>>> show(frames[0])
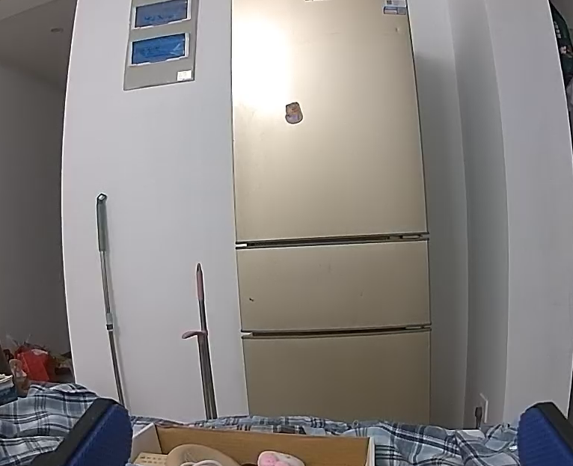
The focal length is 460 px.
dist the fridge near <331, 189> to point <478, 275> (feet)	2
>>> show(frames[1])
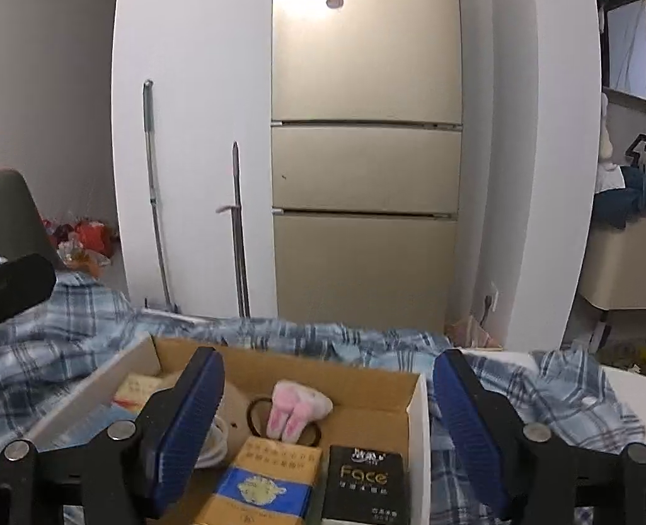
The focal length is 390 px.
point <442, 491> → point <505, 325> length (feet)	4
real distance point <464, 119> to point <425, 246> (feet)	2
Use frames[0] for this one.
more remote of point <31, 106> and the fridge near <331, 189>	point <31, 106>
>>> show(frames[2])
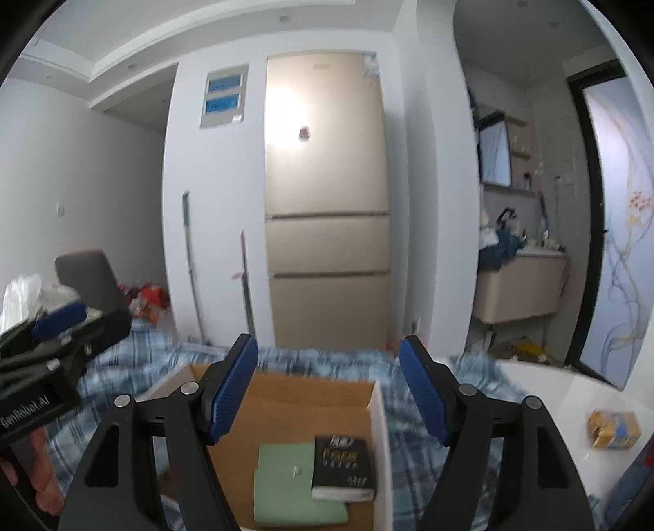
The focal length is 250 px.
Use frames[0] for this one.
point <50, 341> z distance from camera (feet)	11
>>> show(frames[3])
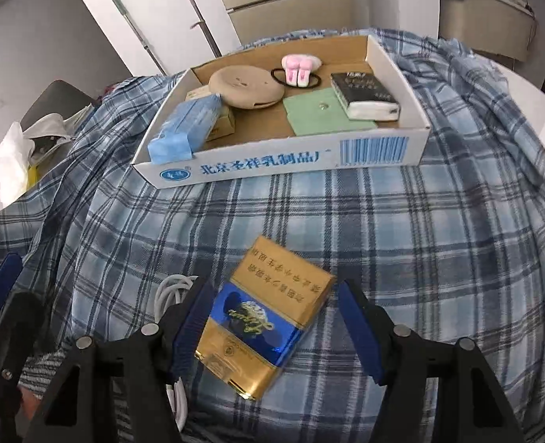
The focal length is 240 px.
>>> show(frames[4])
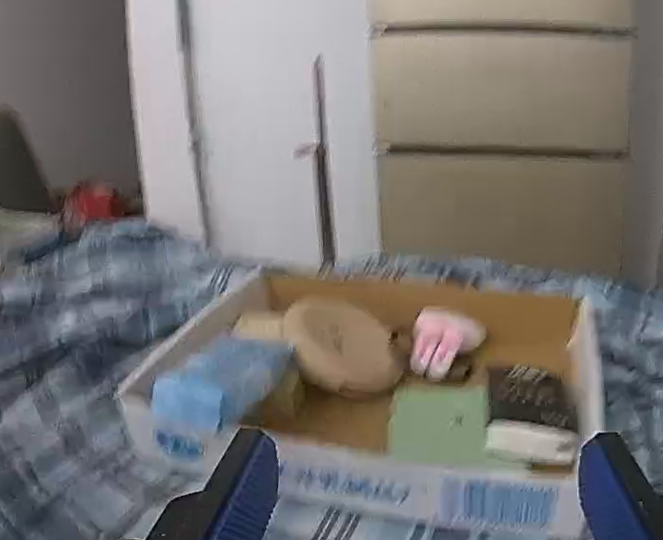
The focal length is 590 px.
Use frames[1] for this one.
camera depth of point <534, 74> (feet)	3
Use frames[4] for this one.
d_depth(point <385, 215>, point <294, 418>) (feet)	3
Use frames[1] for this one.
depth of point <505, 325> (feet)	4
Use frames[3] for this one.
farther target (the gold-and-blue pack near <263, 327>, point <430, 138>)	point <430, 138>
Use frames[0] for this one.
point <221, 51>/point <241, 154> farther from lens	point <221, 51>
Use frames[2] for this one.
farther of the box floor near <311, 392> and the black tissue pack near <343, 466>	box floor
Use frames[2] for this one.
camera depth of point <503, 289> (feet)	4
